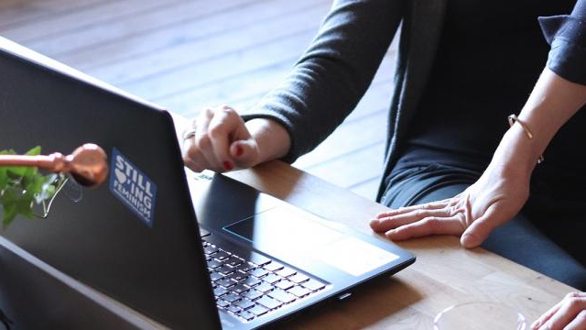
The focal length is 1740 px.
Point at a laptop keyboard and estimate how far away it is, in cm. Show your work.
Position in the image: (255, 282)
Opposite edges: (210, 274), (322, 288)
Apparent size = √((322 − 210)² + (288 − 274)²) = 113 px
Actual size ≈ 15.0 cm
Distance from the camera = focal length × actual size / apparent size = 1740 × 15.0 / 113 = 231.0 cm
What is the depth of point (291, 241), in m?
2.40
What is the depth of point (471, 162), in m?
2.97
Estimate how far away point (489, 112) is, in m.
3.01
